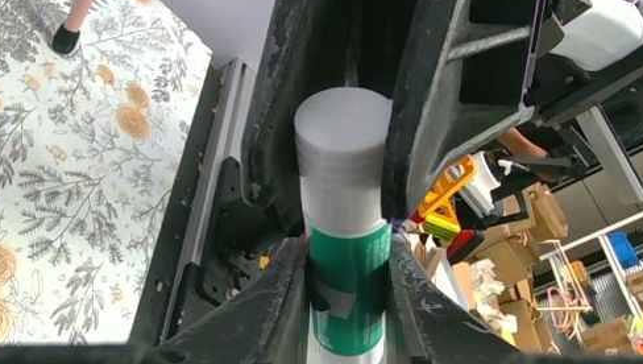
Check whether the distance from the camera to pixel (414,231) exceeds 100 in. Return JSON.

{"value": false}

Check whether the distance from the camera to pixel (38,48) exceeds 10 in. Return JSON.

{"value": true}

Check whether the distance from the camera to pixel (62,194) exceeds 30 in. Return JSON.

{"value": false}

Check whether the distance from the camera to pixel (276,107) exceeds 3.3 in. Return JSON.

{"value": true}

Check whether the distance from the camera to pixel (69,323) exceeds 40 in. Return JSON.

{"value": false}

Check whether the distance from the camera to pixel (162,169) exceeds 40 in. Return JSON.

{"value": false}

